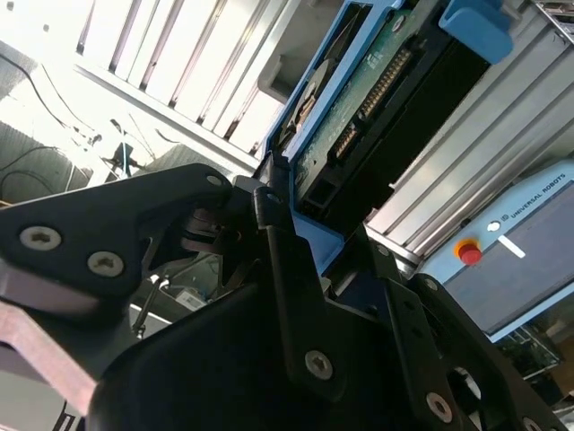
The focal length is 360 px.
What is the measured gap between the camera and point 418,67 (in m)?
0.10

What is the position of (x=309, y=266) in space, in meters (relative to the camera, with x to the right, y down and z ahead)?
(0.006, 0.013, 0.090)

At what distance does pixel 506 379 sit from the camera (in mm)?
91

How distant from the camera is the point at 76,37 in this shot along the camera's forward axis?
41.6 cm

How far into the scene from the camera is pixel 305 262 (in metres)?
0.09

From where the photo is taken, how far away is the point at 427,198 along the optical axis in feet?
1.70

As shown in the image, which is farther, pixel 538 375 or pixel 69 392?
pixel 538 375

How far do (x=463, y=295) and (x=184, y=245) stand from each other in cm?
58.3

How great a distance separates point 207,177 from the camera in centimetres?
10.9

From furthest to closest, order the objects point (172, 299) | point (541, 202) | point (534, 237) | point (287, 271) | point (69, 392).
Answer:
point (172, 299)
point (534, 237)
point (541, 202)
point (287, 271)
point (69, 392)

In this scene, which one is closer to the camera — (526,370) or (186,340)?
(186,340)

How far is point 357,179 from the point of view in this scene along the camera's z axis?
0.407ft

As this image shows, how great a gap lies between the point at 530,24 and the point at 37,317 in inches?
20.25

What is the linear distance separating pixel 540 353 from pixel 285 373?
226.9cm

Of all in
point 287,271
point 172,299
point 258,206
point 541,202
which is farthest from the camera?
point 172,299

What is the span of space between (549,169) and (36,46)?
0.66m

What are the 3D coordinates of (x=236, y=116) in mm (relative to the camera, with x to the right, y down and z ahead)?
(-64, -127, 462)

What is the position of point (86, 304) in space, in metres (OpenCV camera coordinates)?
(-0.035, 0.016, 0.062)

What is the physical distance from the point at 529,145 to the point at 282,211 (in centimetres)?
49.2

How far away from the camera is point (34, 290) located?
61 millimetres

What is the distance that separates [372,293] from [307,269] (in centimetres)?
2.9

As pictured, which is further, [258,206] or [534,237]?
[534,237]

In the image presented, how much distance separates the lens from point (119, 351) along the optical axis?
64 millimetres
